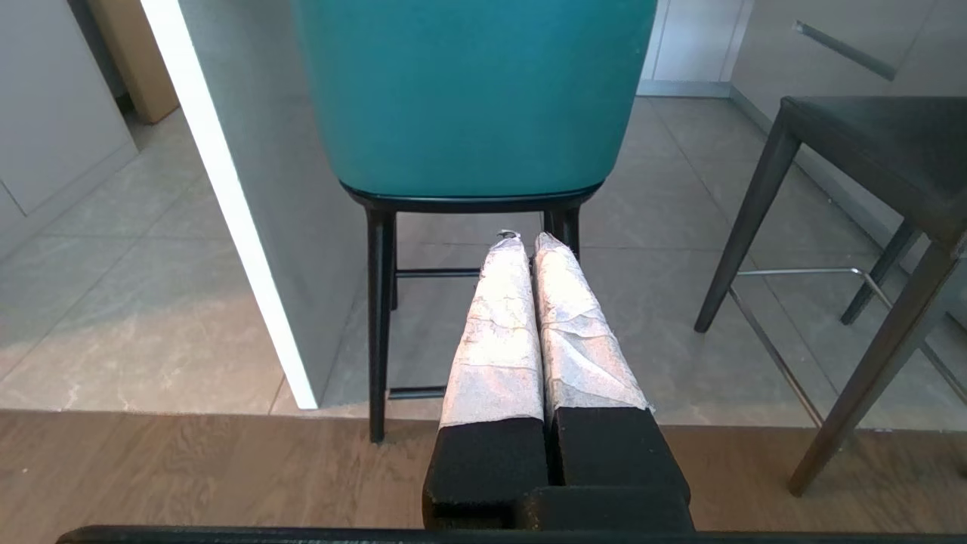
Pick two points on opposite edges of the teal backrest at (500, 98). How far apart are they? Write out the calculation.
Actual size ≈ 36.3 cm
Edge pixels: (313, 98), (632, 98)
Size in the image = 632 − 313 = 319 px
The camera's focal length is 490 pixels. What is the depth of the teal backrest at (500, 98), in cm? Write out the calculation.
Depth = focal length × actual size / size in the image = 490 × 36.3 / 319 = 55.8 cm
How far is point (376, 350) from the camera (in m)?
0.843
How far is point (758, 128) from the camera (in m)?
2.166
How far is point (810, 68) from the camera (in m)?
1.756
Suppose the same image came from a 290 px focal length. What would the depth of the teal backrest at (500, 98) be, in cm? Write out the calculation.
Depth = focal length × actual size / size in the image = 290 × 36.3 / 319 = 33.0 cm
